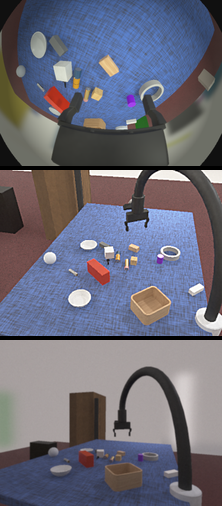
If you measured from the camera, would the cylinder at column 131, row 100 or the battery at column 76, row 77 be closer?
battery
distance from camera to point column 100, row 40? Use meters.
0.163
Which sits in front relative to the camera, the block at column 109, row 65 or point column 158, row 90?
block at column 109, row 65
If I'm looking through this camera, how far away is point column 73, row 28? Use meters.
0.138
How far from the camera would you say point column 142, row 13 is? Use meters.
0.114
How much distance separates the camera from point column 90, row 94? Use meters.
0.274
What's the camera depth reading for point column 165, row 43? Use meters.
0.153
